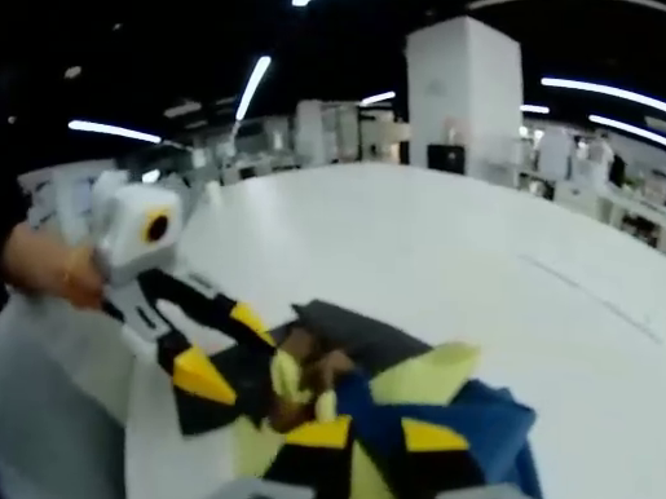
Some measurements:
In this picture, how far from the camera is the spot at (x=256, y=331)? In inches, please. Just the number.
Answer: 7.9
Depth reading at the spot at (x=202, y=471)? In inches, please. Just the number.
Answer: 5.0
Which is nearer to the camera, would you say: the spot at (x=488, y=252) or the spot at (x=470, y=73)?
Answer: spot at (x=488, y=252)
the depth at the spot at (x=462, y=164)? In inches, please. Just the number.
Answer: 96.3
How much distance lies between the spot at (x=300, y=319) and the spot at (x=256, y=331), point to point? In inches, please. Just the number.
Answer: 2.3
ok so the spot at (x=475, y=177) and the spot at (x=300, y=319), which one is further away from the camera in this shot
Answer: spot at (x=475, y=177)
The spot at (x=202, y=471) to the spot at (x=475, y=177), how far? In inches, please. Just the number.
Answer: 117.2
